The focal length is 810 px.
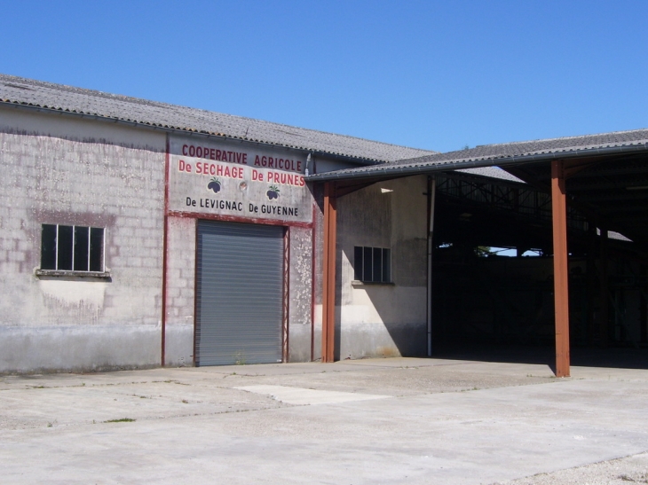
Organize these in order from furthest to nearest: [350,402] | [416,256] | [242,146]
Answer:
[416,256] > [242,146] > [350,402]

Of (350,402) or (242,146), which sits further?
(242,146)

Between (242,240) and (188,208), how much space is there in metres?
1.73

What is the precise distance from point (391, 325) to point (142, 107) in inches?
342

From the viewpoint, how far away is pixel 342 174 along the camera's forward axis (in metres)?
19.6

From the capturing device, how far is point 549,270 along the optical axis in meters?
33.2

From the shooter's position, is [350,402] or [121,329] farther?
[121,329]

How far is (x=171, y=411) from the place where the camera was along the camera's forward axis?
424 inches

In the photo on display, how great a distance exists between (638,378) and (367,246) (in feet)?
25.5

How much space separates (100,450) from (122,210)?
9712 mm

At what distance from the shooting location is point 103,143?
55.1 feet

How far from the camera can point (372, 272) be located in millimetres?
21812

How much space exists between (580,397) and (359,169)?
855cm

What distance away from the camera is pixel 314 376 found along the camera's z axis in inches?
650

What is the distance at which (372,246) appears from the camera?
858 inches

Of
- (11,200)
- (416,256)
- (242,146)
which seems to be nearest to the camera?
(11,200)

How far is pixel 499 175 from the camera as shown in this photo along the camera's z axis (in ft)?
87.4

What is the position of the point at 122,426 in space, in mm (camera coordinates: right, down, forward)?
(-2321, 2131, 9375)

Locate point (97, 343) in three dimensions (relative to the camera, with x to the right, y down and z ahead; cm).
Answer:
(-459, 205, 1644)

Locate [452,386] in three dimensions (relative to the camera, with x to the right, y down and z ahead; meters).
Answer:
(2.33, 2.61, 14.75)

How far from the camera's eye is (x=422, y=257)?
23.2 meters

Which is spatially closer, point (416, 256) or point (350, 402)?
point (350, 402)

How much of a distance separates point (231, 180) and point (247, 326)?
3.47 meters
